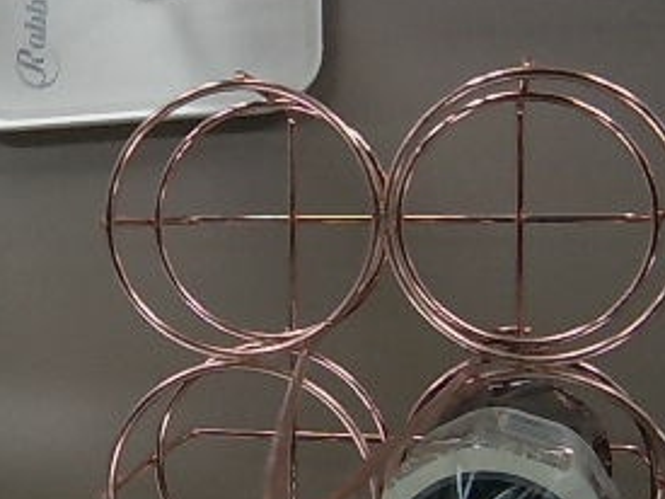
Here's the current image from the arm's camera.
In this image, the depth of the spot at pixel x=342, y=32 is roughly 0.622 m.
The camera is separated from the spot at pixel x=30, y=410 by 0.594 m.
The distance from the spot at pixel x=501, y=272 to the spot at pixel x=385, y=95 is 0.113 m.
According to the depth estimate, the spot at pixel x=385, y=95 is 0.609 m from the camera.
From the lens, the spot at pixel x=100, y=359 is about 0.595 m away.
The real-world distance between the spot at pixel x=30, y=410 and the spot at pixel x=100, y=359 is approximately 0.047 m.
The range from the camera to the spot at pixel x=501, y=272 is 0.576 m.
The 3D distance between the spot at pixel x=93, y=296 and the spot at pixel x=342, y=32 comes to 0.199 m.
